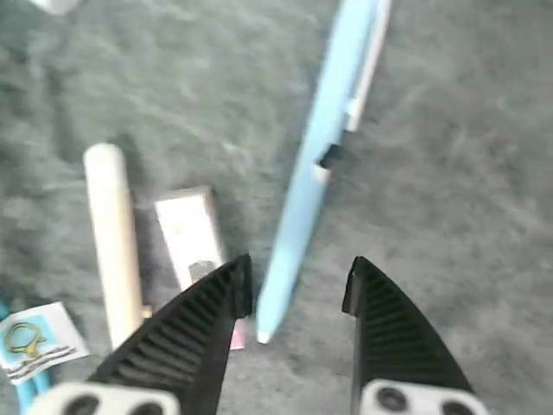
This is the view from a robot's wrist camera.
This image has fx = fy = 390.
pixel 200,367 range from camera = 84 millimetres.
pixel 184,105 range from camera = 129 millimetres.
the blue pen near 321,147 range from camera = 131 millimetres.
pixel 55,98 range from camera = 128 millimetres.
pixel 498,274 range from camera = 149 millimetres.
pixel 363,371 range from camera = 83 millimetres.
